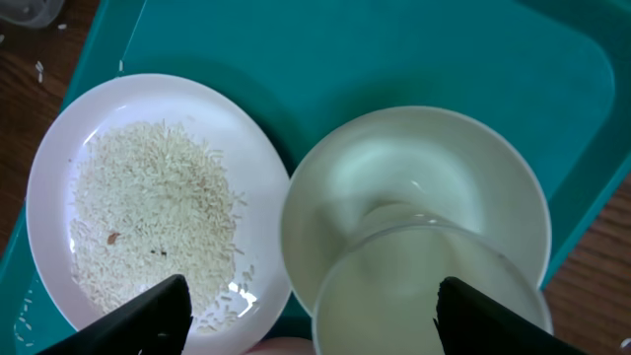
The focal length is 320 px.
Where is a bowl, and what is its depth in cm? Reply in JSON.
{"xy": [414, 177], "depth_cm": 17.9}
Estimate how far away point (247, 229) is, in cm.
20.1
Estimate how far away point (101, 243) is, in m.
0.219
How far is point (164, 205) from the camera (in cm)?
20.5
